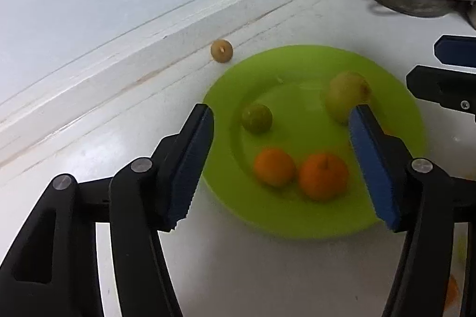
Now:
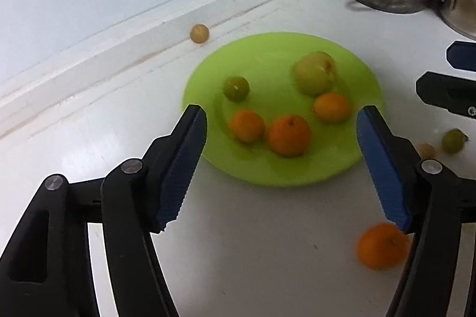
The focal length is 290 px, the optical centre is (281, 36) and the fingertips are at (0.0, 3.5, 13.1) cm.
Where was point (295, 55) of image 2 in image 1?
[323, 76]
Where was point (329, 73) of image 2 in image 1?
[366, 98]
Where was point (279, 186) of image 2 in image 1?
[312, 239]
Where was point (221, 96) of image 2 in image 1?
[238, 126]
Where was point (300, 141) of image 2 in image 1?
[336, 183]
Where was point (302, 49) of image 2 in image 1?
[329, 65]
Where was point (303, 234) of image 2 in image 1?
[341, 286]
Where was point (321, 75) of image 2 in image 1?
[356, 101]
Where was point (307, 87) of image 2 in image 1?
[340, 114]
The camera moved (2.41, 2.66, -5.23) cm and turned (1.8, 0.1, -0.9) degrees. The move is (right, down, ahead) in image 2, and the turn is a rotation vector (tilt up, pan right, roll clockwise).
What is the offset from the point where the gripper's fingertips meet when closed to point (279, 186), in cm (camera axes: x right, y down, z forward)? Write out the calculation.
Match in image 1: (312, 239)
Lens distortion: too large to triangulate
Depth ≈ 22.2 cm
Right of the camera ≈ -0.2 cm
Down from the camera ≈ 12.7 cm
Offset = (right, down, depth) − fingertips = (-0.2, 12.7, 22.2) − (0.0, 3.5, 13.1) = (-0.2, 9.2, 9.1) cm
Between the fingers? no
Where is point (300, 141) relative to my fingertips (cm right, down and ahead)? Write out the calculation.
Match in image 1: (336, 183)
Lens distortion: too large to triangulate
Depth ≈ 24.7 cm
Right of the camera ≈ 1.7 cm
Down from the camera ≈ 9.4 cm
Offset = (right, down, depth) − fingertips = (1.7, 9.4, 24.7) − (0.0, 3.5, 13.1) = (1.7, 5.9, 11.6) cm
Between the fingers? no
